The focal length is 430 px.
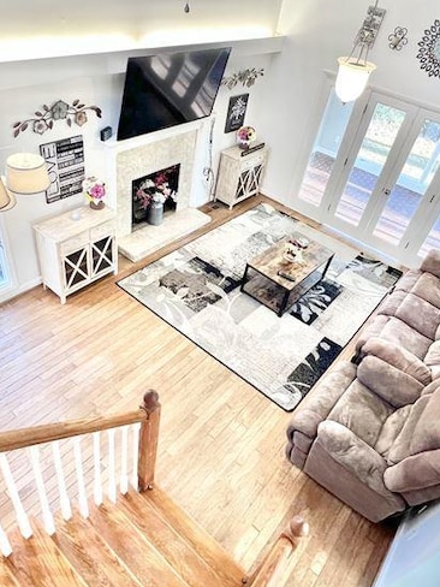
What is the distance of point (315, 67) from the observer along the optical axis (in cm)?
557

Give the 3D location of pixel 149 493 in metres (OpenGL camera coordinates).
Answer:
(-0.45, -1.26, -2.81)

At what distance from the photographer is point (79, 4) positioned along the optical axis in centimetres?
349

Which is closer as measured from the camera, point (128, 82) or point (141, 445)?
point (141, 445)

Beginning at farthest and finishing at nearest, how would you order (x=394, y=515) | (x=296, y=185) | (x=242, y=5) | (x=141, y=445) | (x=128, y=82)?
(x=296, y=185) > (x=242, y=5) > (x=128, y=82) > (x=394, y=515) > (x=141, y=445)

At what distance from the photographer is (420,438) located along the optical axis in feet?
9.38

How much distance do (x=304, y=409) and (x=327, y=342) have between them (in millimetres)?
1483

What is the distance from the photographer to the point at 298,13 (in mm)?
5383

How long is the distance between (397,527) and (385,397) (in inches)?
36.6

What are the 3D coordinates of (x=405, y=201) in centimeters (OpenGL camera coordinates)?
(245, 123, -566)

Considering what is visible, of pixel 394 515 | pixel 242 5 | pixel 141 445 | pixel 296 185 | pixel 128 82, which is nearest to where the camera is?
pixel 141 445

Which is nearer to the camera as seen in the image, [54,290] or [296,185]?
[54,290]

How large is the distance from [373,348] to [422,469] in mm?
1284

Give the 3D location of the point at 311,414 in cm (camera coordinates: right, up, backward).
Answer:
(69, -89, -329)

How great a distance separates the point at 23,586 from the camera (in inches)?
74.1

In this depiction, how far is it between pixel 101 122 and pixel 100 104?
7.2 inches

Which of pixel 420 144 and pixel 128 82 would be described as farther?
pixel 420 144

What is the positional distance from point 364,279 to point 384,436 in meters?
2.69

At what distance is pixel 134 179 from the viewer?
511cm

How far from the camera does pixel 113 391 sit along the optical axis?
3857 mm

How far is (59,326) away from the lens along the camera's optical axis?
4.32 m

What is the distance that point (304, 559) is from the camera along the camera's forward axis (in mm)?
3095

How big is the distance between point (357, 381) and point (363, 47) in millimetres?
4001
